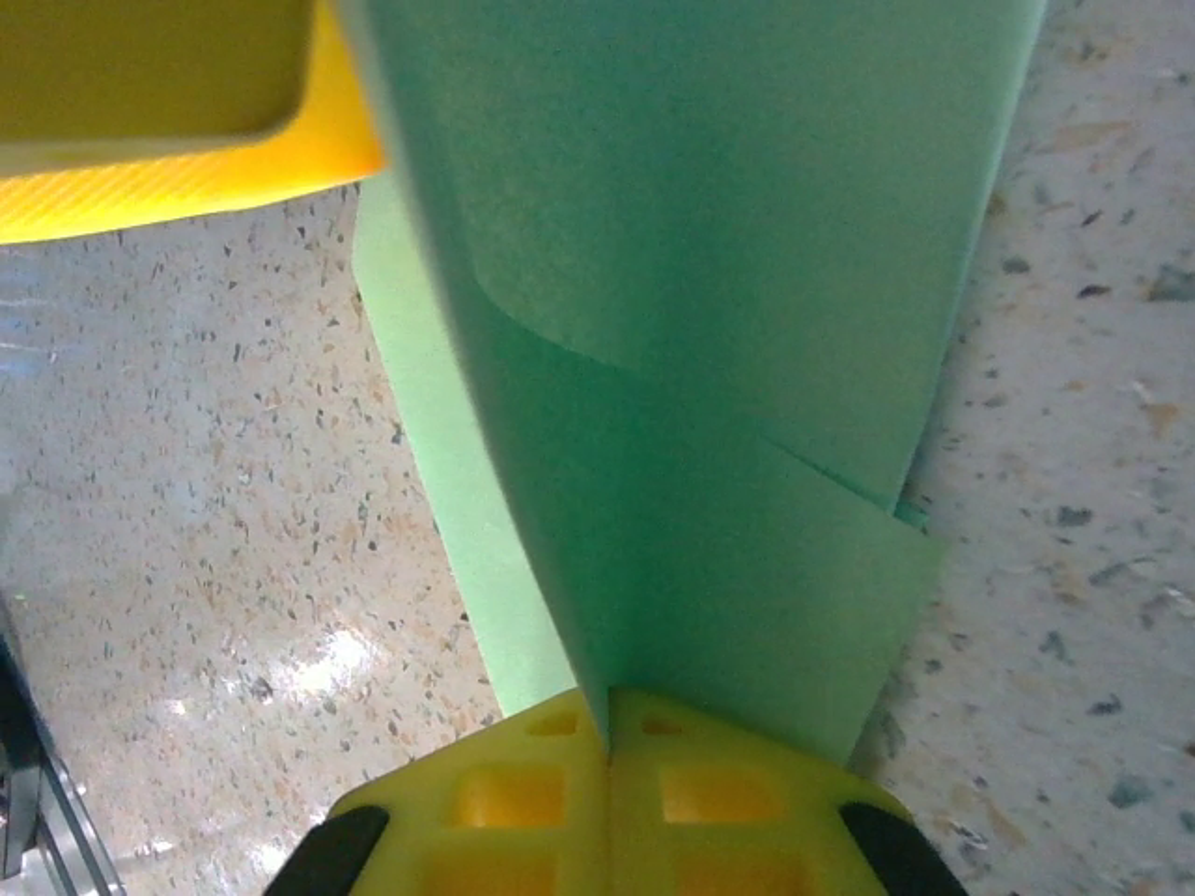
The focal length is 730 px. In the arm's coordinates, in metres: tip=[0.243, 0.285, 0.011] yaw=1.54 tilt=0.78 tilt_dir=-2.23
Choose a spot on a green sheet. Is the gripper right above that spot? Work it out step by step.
Green sheet: at (669, 232)
Spot straight below the gripper: (626, 719)
Error right in the picture ≈ 0.013 m
Error up in the picture ≈ 0.059 m
Picture right, in the arm's axes = (cos(yaw), sin(yaw)) = (cos(1.54), sin(1.54)) = (0.031, 1.000)
Picture up, in the arm's axes = (-sin(yaw), cos(yaw)) = (-1.000, 0.031)
Move = error right · picture right + error up · picture up = 0.013 · (0.031, 1.000) + 0.059 · (-1.000, 0.031) = (-0.059, 0.015) m
Target = tip + move = (0.243, 0.285) + (-0.059, 0.015) = (0.184, 0.300) m
Distance to move = √((-0.059)² + 0.015²) = 0.061 m
Lined up (within 0.02 m)? 0.061 ≥ 0.02, so no
